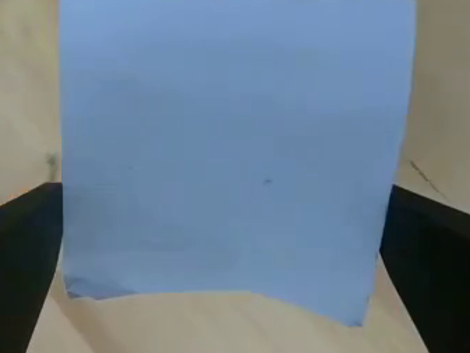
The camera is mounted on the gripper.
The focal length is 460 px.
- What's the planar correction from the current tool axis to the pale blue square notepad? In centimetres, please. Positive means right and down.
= [0.1, -1.8]
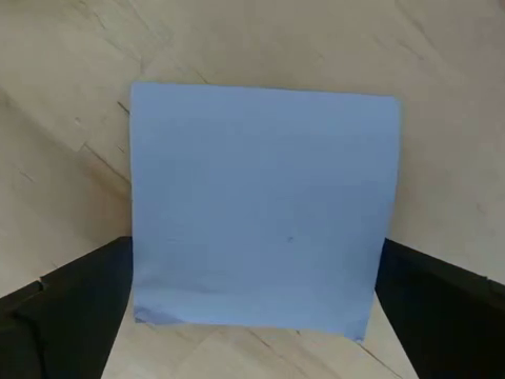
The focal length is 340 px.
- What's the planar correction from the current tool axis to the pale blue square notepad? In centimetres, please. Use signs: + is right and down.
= [0.2, -1.7]
